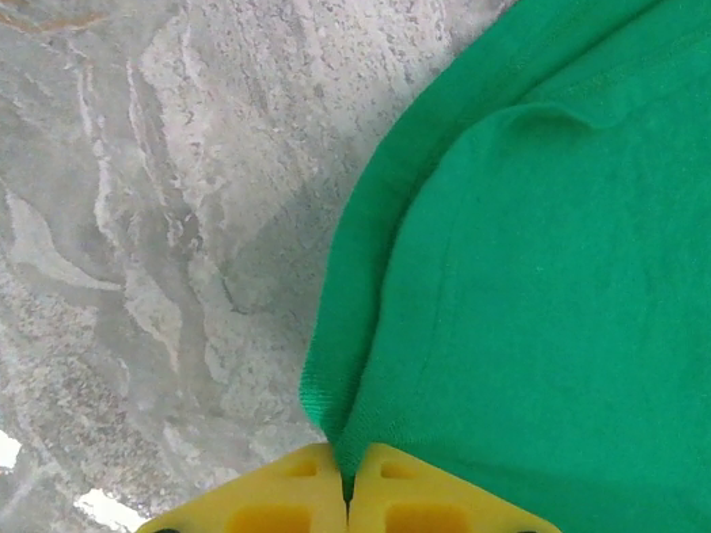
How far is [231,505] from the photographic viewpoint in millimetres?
69

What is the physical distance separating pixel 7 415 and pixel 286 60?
131 millimetres

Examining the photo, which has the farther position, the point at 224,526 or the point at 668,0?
the point at 668,0

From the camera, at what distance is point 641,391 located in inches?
8.35

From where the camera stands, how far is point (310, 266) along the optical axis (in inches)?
6.72

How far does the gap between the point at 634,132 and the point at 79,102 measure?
18.6 centimetres

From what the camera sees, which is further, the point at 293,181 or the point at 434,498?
the point at 293,181

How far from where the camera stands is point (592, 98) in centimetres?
18.9

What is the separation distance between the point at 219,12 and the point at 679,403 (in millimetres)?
225

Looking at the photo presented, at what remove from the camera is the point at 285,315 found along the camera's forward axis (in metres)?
0.168

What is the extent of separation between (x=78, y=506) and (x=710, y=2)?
285 mm

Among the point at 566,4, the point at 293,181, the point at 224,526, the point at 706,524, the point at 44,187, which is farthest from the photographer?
the point at 706,524

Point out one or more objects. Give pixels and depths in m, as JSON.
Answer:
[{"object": "green t-shirt", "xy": [550, 290], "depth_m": 0.186}]

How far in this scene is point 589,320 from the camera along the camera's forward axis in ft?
0.653

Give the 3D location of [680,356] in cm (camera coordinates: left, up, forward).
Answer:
(-13.2, -3.7, 21.8)

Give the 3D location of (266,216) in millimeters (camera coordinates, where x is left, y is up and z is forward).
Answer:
(28, 16, 165)

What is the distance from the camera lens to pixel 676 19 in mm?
207

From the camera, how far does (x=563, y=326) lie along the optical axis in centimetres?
19.3
